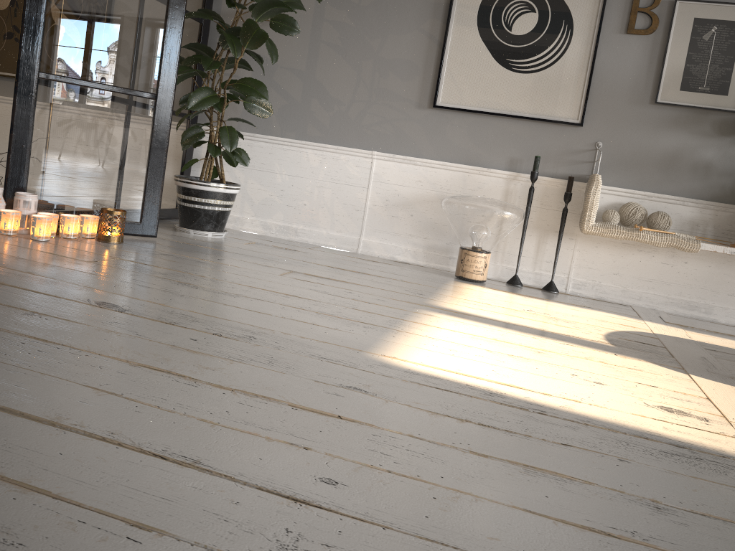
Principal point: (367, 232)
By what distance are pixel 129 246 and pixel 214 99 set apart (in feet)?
2.83

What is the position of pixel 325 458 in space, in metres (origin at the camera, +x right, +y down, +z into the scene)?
(-0.07, 0.37, 1.03)

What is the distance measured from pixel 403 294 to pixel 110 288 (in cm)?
114

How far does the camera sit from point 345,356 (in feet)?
5.30

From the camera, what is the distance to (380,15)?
143 inches

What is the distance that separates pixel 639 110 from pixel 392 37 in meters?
1.39

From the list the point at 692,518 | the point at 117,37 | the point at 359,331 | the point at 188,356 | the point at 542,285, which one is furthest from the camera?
the point at 542,285

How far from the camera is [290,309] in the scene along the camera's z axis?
79.8 inches

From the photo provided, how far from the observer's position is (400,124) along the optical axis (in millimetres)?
3634

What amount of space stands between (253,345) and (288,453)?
22.7 inches

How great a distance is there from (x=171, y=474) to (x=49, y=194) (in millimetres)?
2221

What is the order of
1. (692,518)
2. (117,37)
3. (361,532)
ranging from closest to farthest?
(361,532) < (692,518) < (117,37)

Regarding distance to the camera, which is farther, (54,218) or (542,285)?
(542,285)

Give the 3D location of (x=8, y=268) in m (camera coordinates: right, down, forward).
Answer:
(-1.12, 0.11, 1.98)

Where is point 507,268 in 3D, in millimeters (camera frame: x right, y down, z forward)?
(773, 201, 3498)

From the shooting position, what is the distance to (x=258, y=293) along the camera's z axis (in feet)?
7.20

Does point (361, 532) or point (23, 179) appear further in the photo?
point (23, 179)

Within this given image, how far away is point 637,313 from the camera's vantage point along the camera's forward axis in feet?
10.0

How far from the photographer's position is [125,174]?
290 centimetres

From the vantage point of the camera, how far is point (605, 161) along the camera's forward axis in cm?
335

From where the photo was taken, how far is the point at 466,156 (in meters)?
3.54

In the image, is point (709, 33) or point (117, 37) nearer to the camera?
point (117, 37)

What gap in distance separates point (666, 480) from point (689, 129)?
2.55m
